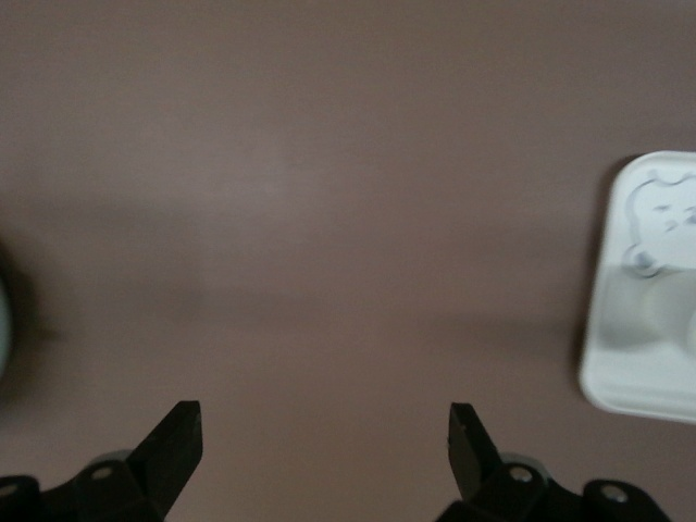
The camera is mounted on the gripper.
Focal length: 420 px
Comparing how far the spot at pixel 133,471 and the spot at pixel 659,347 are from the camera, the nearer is the spot at pixel 133,471.
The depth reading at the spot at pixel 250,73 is thirty-nine centimetres.
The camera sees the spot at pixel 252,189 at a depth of forty centimetres.
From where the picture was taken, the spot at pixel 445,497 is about forty-one centimetres away.
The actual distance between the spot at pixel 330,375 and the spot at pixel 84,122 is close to thirty-five centimetres.
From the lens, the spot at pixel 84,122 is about forty-two centimetres away.
